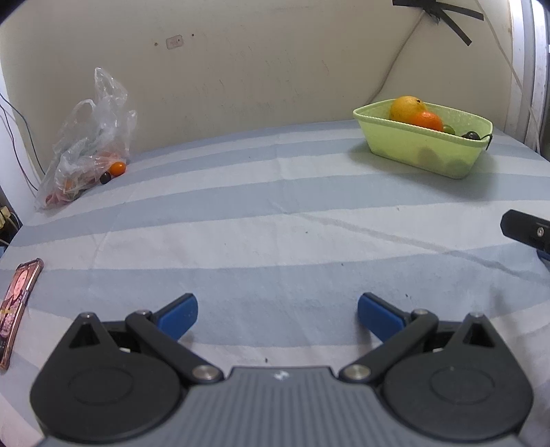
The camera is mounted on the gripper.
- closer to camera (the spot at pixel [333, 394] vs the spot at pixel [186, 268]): The spot at pixel [333, 394].
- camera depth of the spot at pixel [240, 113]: 45.4 centimeters.
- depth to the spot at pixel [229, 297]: 16.9 centimeters.
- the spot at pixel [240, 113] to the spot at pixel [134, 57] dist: 26.3 centimeters.
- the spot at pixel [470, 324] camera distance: 7.1 centimeters.
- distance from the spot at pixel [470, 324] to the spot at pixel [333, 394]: 6.1 centimeters.
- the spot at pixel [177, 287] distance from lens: 18.2 centimeters.
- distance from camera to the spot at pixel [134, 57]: 35.5 centimeters.
